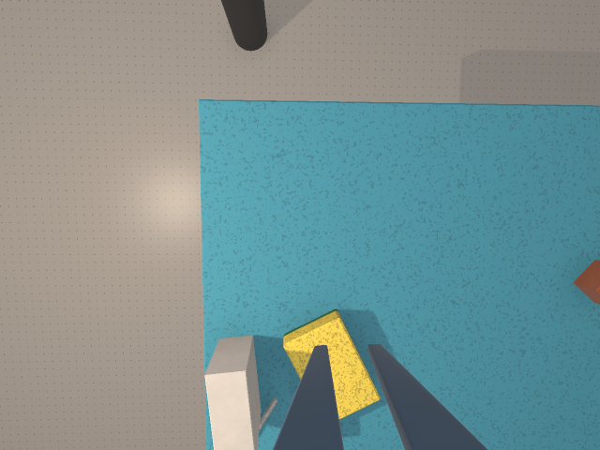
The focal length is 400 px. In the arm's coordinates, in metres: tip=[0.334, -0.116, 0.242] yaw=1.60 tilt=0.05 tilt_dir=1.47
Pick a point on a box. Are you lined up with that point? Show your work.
Box: at (233, 395)
Going straight down, the gripper lands at: (306, 239)
Gap right in the picture ≈ -0.079 m
Gap up in the picture ≈ -0.137 m
Picture right, in the arm's axes = (cos(yaw), sin(yaw)) = (cos(1.60), sin(1.60)) = (-0.029, 1.000)
Picture up, in the arm's axes = (-sin(yaw), cos(yaw)) = (-1.000, -0.029)
Move = gap right * picture right + gap up * picture up = -0.079 * (-0.029, 1.000) + (-0.137) * (-1.000, -0.029) = (0.139, -0.075) m
Goal = tip + move = (0.334, -0.116) + (0.139, -0.075) = (0.473, -0.191) m
Distance to move = sqrt(0.139^2 + (-0.075)^2) = 0.158 m
Lined up (within 0.02 m)? 0.158 >= 0.02, so no
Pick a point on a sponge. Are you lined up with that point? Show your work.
Sponge: at (342, 360)
Going straight down, the gripper lands at: (306, 239)
Gap right in the picture ≈ 0.036 m
Gap up in the picture ≈ -0.134 m
Picture right, in the arm's axes = (cos(yaw), sin(yaw)) = (cos(1.60), sin(1.60)) = (-0.029, 1.000)
Picture up, in the arm's axes = (-sin(yaw), cos(yaw)) = (-1.000, -0.029)
Move = gap right * picture right + gap up * picture up = 0.036 * (-0.029, 1.000) + (-0.134) * (-1.000, -0.029) = (0.133, 0.040) m
Goal = tip + move = (0.334, -0.116) + (0.133, 0.040) = (0.467, -0.076) m
Distance to move = sqrt(0.133^2 + 0.040^2) = 0.139 m
Lined up (within 0.02 m)? 0.139 >= 0.02, so no
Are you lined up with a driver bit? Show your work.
Driver bit: at (268, 412)
Going straight down, the gripper lands at: (306, 239)
Gap right in the picture ≈ -0.051 m
Gap up in the picture ≈ -0.208 m
Picture right, in the arm's axes = (cos(yaw), sin(yaw)) = (cos(1.60), sin(1.60)) = (-0.029, 1.000)
Picture up, in the arm's axes = (-sin(yaw), cos(yaw)) = (-1.000, -0.029)
Move = gap right * picture right + gap up * picture up = -0.051 * (-0.029, 1.000) + (-0.208) * (-1.000, -0.029) = (0.209, -0.045) m
Goal = tip + move = (0.334, -0.116) + (0.209, -0.045) = (0.543, -0.161) m
Distance to move = sqrt(0.209^2 + (-0.045)^2) = 0.214 m
Lined up (within 0.02 m)? 0.214 >= 0.02, so no
